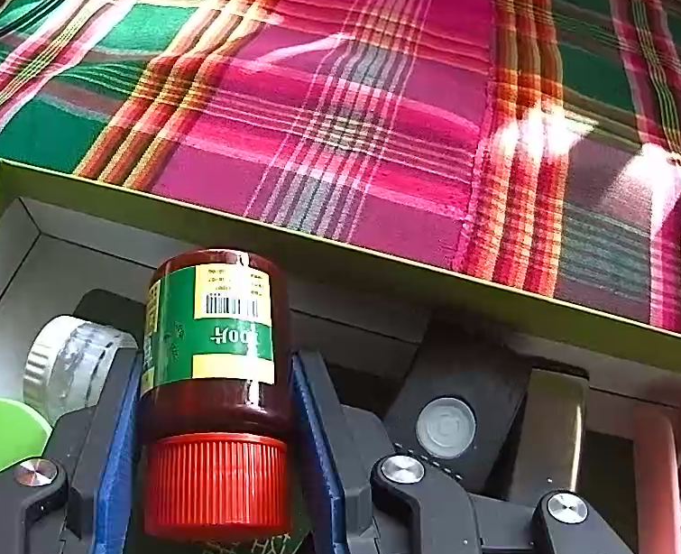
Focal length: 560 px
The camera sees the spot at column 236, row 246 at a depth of 130 mm.
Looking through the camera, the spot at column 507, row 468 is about 125 mm away.
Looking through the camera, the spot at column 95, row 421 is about 88 mm away.
